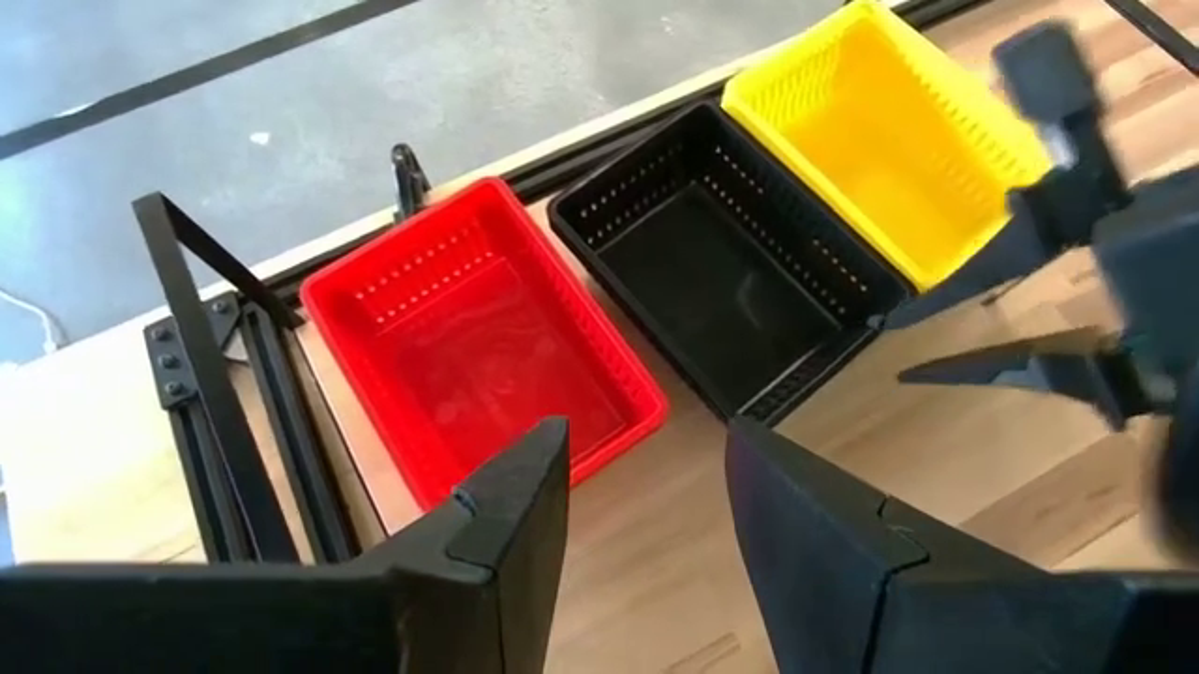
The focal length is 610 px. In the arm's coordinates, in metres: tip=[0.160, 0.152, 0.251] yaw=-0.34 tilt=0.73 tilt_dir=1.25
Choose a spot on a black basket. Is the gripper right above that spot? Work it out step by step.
Black basket: at (718, 249)
Where the gripper would land: (633, 545)
Gap right in the image ≈ 0.056 m
Gap up in the image ≈ 0.174 m
Image right, in the arm's axes = (cos(yaw), sin(yaw)) = (cos(-0.34), sin(-0.34)) = (0.943, -0.333)
Image up, in the arm's axes = (-sin(yaw), cos(yaw)) = (0.333, 0.943)
Move = gap right * image right + gap up * image up = 0.056 * (0.943, -0.333) + 0.174 * (0.333, 0.943) = (0.111, 0.145) m
New position = tip + move = (0.160, 0.152) + (0.111, 0.145) = (0.271, 0.297) m
Distance to move = sqrt(0.111^2 + 0.145^2) = 0.183 m
Lined up (within 0.02 m)? 0.183 >= 0.02, so no
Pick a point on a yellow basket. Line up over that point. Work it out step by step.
Yellow basket: at (885, 124)
Where the gripper would land: (633, 545)
Gap right in the image ≈ 0.166 m
Gap up in the image ≈ 0.251 m
Image right, in the arm's axes = (cos(yaw), sin(yaw)) = (cos(-0.34), sin(-0.34)) = (0.943, -0.333)
Image up, in the arm's axes = (-sin(yaw), cos(yaw)) = (0.333, 0.943)
Move = gap right * image right + gap up * image up = 0.166 * (0.943, -0.333) + 0.251 * (0.333, 0.943) = (0.240, 0.181) m
New position = tip + move = (0.160, 0.152) + (0.240, 0.181) = (0.400, 0.333) m
Distance to move = sqrt(0.240^2 + 0.181^2) = 0.301 m
Lined up before the move (within 0.02 m)? 0.301 >= 0.02, so no
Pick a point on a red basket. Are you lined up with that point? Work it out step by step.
Red basket: at (476, 345)
Where the gripper would land: (633, 545)
Gap right in the image ≈ -0.091 m
Gap up in the image ≈ 0.109 m
Image right, in the arm's axes = (cos(yaw), sin(yaw)) = (cos(-0.34), sin(-0.34)) = (0.943, -0.333)
Image up, in the arm's axes = (-sin(yaw), cos(yaw)) = (0.333, 0.943)
Move = gap right * image right + gap up * image up = -0.091 * (0.943, -0.333) + 0.109 * (0.333, 0.943) = (-0.050, 0.133) m
New position = tip + move = (0.160, 0.152) + (-0.050, 0.133) = (0.110, 0.285) m
Distance to move = sqrt((-0.050)^2 + 0.133^2) = 0.142 m
Lined up (within 0.02 m)? 0.142 >= 0.02, so no
